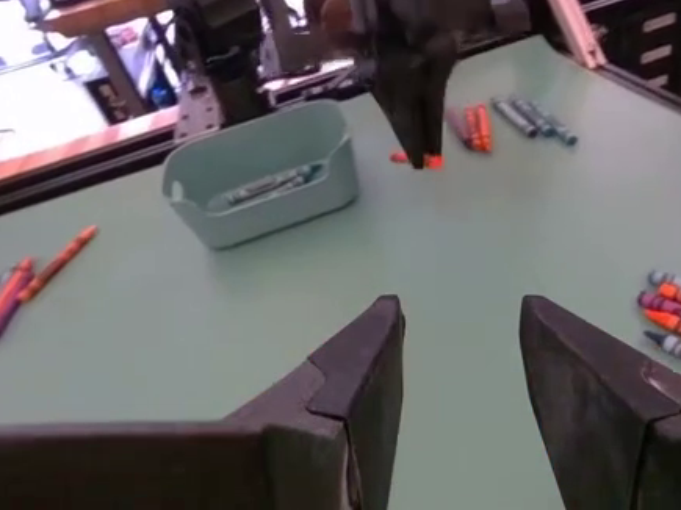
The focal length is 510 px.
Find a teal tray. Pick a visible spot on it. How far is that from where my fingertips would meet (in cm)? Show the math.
Where the fingertips would meet: pixel (462, 322), depth: about 11.0 cm
Teal tray: pixel (262, 174), depth: about 48.5 cm
Forward = object depth - fingertip depth = 48.5 - 11.0 = 37.5 cm
Right of the fingertips: about -15.6 cm
Down from the fingertips: about -7.6 cm
Distance = sqrt(forward^2 + right^2 + down^2) = sqrt(37.5^2 + (-15.6)^2 + (-7.6)^2) = 41.3 cm
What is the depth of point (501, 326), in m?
0.306
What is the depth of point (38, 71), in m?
3.073
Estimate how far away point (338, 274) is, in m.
0.371
